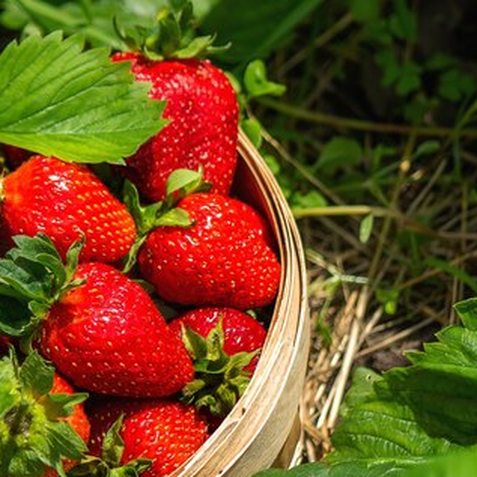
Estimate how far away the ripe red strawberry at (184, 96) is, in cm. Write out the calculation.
Opposite edges: (187, 0), (212, 192)
Real span: about 5.3 cm
Apparent span = sqrt((212 - 187)^2 + (192 - 0)^2) = 194 px
Focal length: about 2110 px
Distance = focal length * real span / apparent span = 2110 * 5.3 / 194 = 57.6 cm
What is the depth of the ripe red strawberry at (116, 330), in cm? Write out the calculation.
Opposite edges: (55, 302), (185, 385)
Real span: about 3.9 cm
Apparent span = sqrt((185 - 55)^2 + (385 - 302)^2) = 154 px
Distance = focal length * real span / apparent span = 2110 * 3.9 / 154 = 53.4 cm
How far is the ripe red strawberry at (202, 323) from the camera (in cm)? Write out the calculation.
Opposite edges: (171, 321), (256, 366)
Real span: about 2.6 cm
Apparent span = sqrt((256 - 171)^2 + (366 - 321)^2) = 96 px
Distance = focal length * real span / apparent span = 2110 * 2.6 / 96 = 57.1 cm
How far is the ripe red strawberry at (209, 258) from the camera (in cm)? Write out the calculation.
Opposite edges: (137, 264), (280, 264)
Real span: about 3.8 cm
Apparent span = 280 - 137 = 143 px
Distance = focal length * real span / apparent span = 2110 * 3.8 / 143 = 56.1 cm
